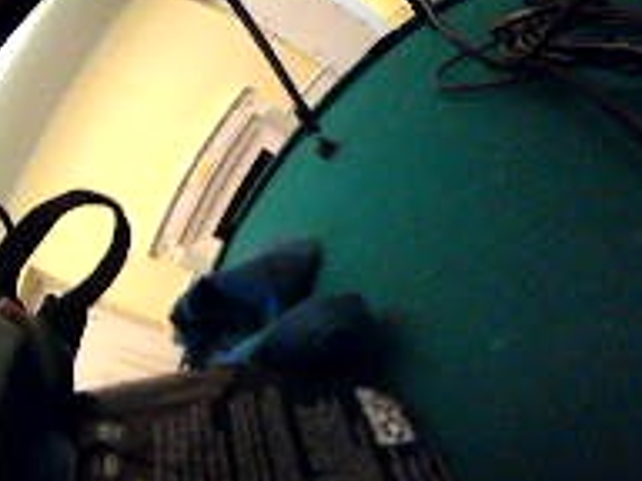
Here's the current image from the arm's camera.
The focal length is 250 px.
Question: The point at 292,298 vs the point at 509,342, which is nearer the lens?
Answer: The point at 509,342, I think.

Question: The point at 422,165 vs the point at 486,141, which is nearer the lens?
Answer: The point at 486,141, I think.

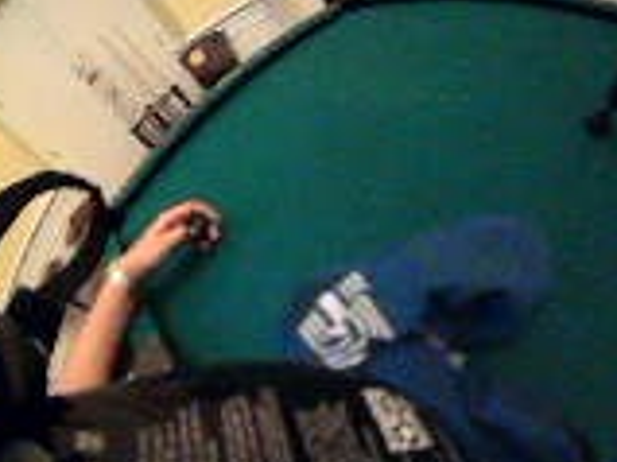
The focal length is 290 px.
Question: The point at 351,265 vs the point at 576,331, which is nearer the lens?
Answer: The point at 576,331, I think.

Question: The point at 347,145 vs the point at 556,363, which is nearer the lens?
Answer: The point at 556,363, I think.

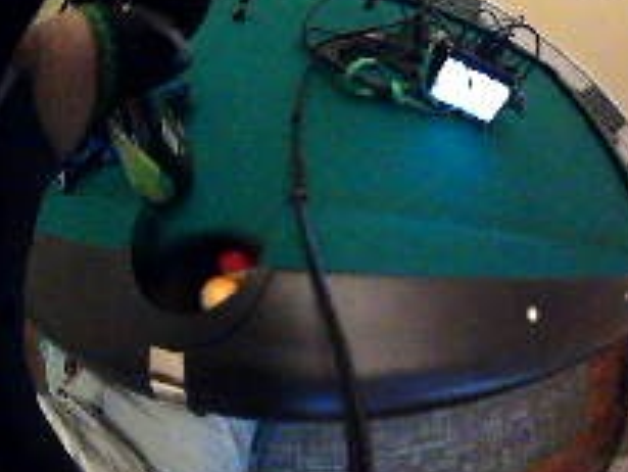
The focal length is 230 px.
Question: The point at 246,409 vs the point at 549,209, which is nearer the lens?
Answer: The point at 246,409, I think.

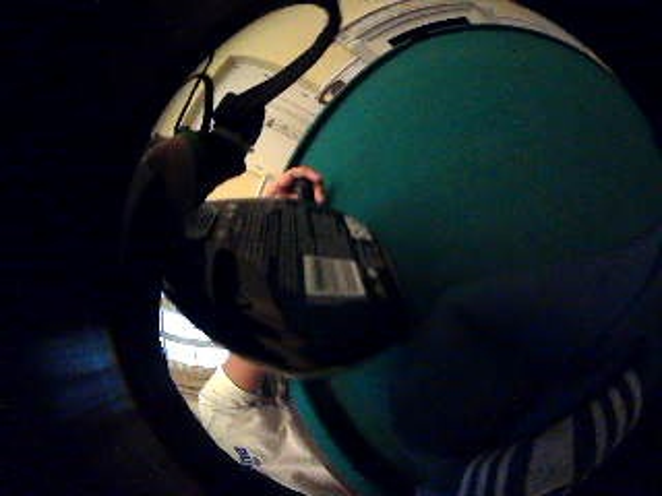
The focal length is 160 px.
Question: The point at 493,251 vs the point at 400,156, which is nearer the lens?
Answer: The point at 493,251, I think.

